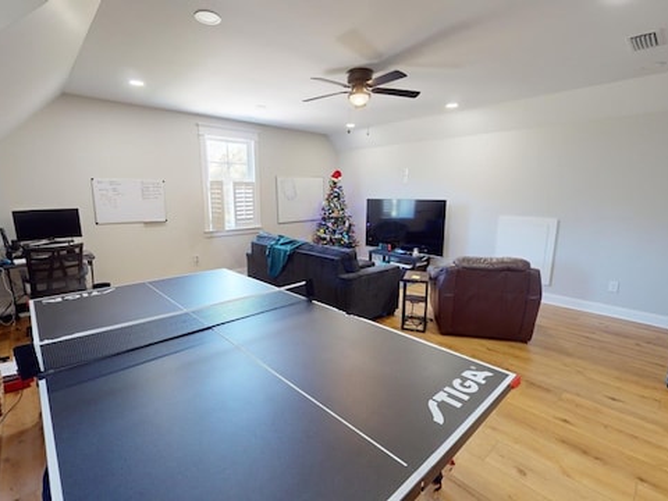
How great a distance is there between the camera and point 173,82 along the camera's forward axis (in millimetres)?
3543

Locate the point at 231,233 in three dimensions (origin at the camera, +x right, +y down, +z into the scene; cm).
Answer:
(-177, -30, 573)

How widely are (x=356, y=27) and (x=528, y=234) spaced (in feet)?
12.7

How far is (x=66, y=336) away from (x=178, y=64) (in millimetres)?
2597

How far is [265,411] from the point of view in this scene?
1060 mm

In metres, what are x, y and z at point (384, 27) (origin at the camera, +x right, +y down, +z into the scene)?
(0.36, -1.59, 2.42)

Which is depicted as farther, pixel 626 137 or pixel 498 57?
pixel 626 137

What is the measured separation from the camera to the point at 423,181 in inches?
237

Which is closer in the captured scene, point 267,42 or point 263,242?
point 267,42

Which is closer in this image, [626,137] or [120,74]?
[120,74]

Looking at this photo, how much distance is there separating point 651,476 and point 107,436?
8.85 feet

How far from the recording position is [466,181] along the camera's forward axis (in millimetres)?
5510

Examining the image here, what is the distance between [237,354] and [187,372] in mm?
213

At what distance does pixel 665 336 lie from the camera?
3800 mm

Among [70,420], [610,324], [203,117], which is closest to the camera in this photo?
[70,420]

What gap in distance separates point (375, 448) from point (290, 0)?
239 cm

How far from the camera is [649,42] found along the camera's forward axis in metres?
2.69

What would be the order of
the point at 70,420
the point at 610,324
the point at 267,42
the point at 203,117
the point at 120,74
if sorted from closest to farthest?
the point at 70,420, the point at 267,42, the point at 120,74, the point at 610,324, the point at 203,117

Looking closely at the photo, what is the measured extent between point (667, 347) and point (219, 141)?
619 cm

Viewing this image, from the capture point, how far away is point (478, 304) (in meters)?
3.52

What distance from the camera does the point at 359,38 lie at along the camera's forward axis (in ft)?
8.46

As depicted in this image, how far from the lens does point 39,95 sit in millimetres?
3043

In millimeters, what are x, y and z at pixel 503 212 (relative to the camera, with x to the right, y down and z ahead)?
(2530, -577, 5171)
